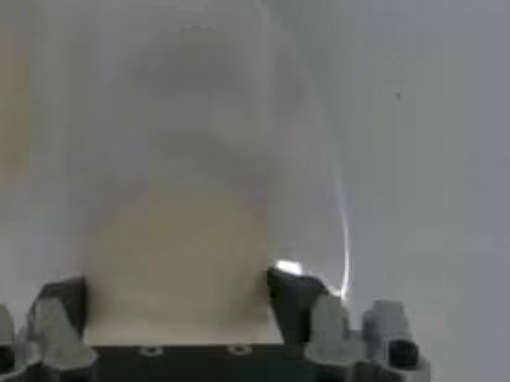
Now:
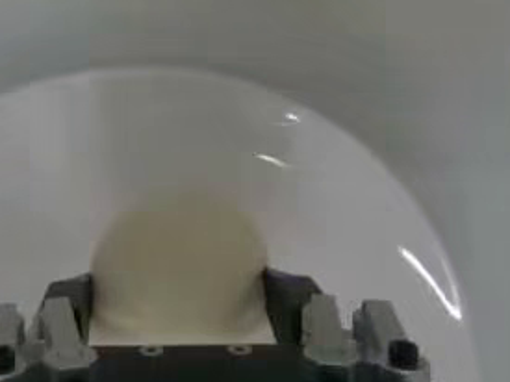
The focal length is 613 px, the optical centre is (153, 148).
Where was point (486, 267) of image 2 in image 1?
[351, 83]
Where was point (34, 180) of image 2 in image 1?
out of view
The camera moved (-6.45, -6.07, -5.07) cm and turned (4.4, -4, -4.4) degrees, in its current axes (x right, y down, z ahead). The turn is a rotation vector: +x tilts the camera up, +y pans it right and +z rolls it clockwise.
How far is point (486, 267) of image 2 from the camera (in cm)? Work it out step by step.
In image 1: (351, 83)
Lens distortion: small
Without the rotation = (351, 83) rotated by (-4.4, 4, 4.4) degrees = (401, 147)
Parallax in y = 147 - 267 = -120 px
Pixels from centre = 147 - 148 = -1 px
Depth = (focal length * move down - pixels from centre * move ahead) / parallax = (613 * (-6.07) - (-1) * (-5.07)) / (-120) = (-3720.91 - 5.07) / (-120) = -3725.98 / (-120) = 31.0 cm
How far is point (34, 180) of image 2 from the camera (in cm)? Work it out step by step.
In image 1: out of view, so can't triangulate
Depth by eye ~ 24.5 cm
